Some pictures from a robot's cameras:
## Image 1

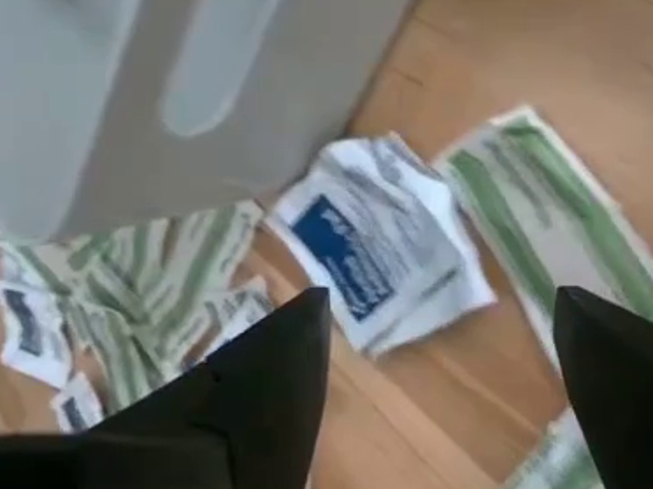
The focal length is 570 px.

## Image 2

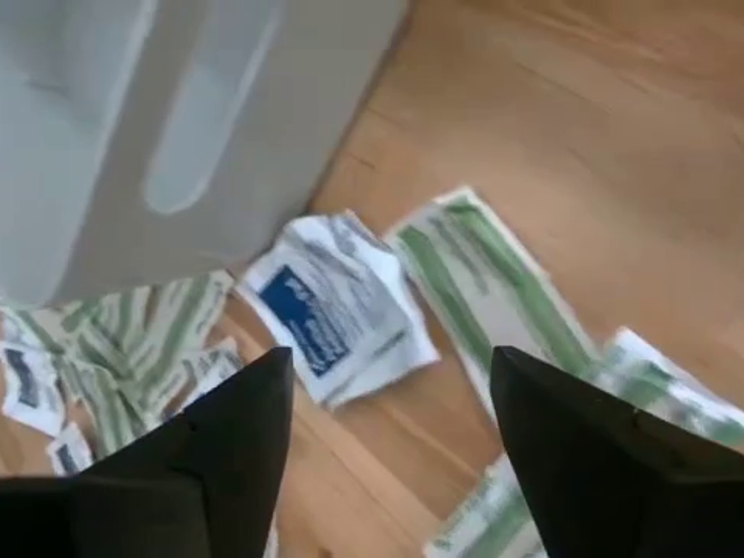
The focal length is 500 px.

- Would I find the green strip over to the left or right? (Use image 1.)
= right
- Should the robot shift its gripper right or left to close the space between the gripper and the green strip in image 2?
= right
